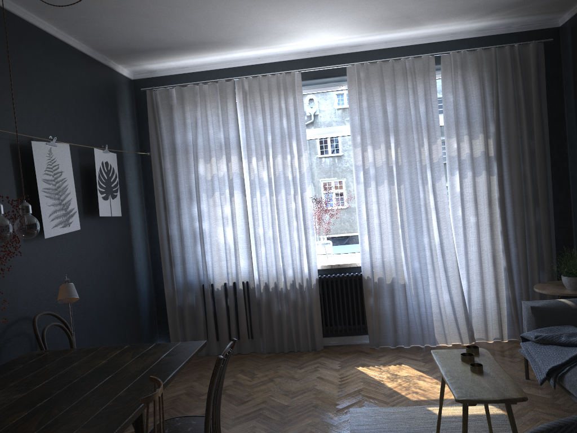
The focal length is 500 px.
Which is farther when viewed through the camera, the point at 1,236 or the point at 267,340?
the point at 267,340

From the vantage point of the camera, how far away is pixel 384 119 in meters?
4.81

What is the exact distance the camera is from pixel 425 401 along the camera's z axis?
3.57 meters

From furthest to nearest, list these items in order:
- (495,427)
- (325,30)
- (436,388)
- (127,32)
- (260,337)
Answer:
(260,337) > (325,30) > (127,32) > (436,388) > (495,427)

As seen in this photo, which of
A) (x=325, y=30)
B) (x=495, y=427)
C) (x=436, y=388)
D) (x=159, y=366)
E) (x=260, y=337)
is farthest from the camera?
(x=260, y=337)

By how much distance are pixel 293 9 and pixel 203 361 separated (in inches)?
132

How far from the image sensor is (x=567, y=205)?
485 centimetres

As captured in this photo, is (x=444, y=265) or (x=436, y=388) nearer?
(x=436, y=388)

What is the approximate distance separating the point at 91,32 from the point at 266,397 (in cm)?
322

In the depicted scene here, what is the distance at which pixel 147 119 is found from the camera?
529cm

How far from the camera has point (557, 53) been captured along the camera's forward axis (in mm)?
4791

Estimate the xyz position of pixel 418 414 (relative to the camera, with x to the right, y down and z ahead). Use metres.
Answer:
(0.87, 1.27, 3.36)

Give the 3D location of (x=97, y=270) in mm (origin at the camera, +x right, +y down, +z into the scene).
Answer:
(-1621, 388, 4235)

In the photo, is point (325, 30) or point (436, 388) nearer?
point (436, 388)

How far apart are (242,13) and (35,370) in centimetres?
290

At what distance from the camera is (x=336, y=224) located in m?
5.33

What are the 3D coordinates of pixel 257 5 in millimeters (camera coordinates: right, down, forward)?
(-232, -1653, 3772)

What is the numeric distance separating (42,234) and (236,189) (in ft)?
6.59

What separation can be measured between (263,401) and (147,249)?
2265 mm

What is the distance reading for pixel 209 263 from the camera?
203 inches

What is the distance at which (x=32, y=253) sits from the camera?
3.39 meters

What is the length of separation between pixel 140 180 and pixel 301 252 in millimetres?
1889

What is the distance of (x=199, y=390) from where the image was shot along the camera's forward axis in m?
4.17
